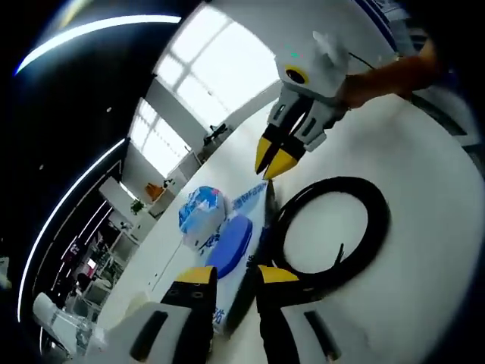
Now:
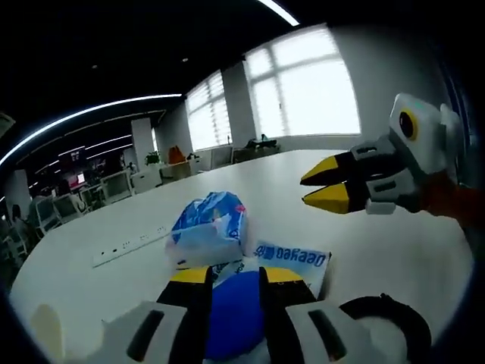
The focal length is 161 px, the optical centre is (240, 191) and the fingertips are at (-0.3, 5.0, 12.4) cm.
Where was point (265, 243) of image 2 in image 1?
[235, 199]
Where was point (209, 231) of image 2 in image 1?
[198, 212]
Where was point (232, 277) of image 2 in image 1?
[226, 228]
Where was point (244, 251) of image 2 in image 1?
[226, 212]
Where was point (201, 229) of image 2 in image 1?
[193, 214]
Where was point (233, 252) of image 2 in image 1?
[219, 216]
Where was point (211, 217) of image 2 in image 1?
[196, 205]
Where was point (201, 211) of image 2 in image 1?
[189, 206]
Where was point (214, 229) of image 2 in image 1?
[200, 209]
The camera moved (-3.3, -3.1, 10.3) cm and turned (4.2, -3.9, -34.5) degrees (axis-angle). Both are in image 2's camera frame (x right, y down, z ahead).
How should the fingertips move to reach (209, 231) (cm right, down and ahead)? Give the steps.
Same point in image 1: (198, 212)
Lens distortion: small
Without the rotation = (198, 212) rotated by (-4.2, 3.9, 34.5) degrees = (201, 199)
Disparity in y = 199 - 231 = -32 px
Pixels from centre = 199 - 191 = 8 px
Depth = (focal length * move down - pixels from centre * move ahead) / disparity = (161 * (-3.1) - 8 * 10.3) / (-32) = (-499.1 - 82.4) / (-32) = -581.5 / (-32) = 18.2 cm
Right of the camera = (x - centre x) * depth / focal length = (209 - 240) * 18.2 / 161 = -3.5 cm
Down from the camera = (y - centre y) * depth / focal length = (231 - 191) * 18.2 / 161 = 4.5 cm
From the fingertips = (right, down, depth) - fingertips = (-3.5, 4.5, 18.2) - (-0.3, 5.0, 12.4) = (-3.2, -0.5, 5.8) cm
Would closing now pinch that exact spot? no
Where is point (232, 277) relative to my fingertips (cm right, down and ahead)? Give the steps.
Same point in image 1: (226, 228)
Lens distortion: too large to triangulate
Depth: about 14.5 cm
Right of the camera: about -0.8 cm
Down from the camera: about 8.6 cm
From the fingertips = (right, down, depth) - fingertips = (-0.8, 8.6, 14.5) - (-0.3, 5.0, 12.4) = (-0.5, 3.6, 2.1) cm
Would closing now pinch that exact spot? no
